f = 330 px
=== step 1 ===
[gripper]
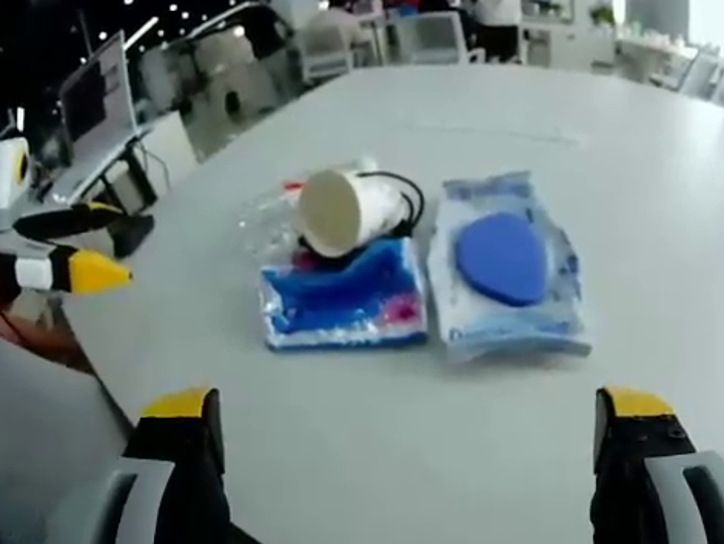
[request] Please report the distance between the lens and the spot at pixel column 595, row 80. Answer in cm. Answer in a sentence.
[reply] The camera sees the spot at pixel column 595, row 80 at a depth of 61.2 cm.
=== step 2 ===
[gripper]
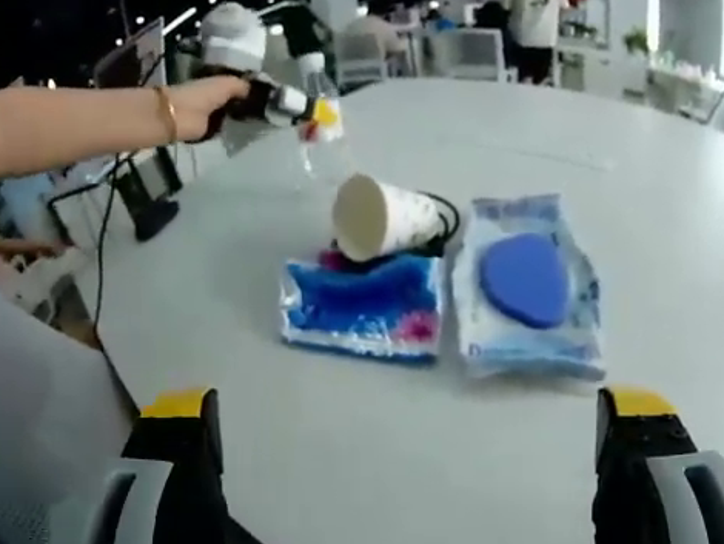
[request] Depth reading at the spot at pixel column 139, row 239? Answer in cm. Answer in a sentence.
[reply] The distance from the camera to the spot at pixel column 139, row 239 is 46.3 cm.
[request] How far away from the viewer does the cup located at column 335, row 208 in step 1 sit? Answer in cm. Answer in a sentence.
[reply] The estimated depth of the cup located at column 335, row 208 in step 1 from the camera is 25.8 cm.
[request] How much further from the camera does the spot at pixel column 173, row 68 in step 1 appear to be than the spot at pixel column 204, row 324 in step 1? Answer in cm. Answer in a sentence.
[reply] How much farther the spot at pixel column 173, row 68 in step 1 is than the spot at pixel column 204, row 324 in step 1 from the camera: 313.9 cm.
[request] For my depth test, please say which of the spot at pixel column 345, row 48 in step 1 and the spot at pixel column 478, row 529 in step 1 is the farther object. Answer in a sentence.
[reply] Of the spot at pixel column 345, row 48 in step 1 and the spot at pixel column 478, row 529 in step 1, the one with the larger depth is the spot at pixel column 345, row 48 in step 1.
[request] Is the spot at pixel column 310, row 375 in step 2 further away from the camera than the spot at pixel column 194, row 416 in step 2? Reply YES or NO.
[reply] YES
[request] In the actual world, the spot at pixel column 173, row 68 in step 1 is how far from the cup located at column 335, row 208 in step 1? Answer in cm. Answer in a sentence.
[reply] The actual distance between the spot at pixel column 173, row 68 in step 1 and the cup located at column 335, row 208 in step 1 is close to 505.3 cm.
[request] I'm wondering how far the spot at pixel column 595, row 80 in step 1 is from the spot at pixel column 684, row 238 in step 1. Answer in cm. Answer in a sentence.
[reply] Measured in 3D, the distance from the spot at pixel column 684, row 238 in step 1 to the spot at pixel column 595, row 80 in step 1 is 69.8 cm.
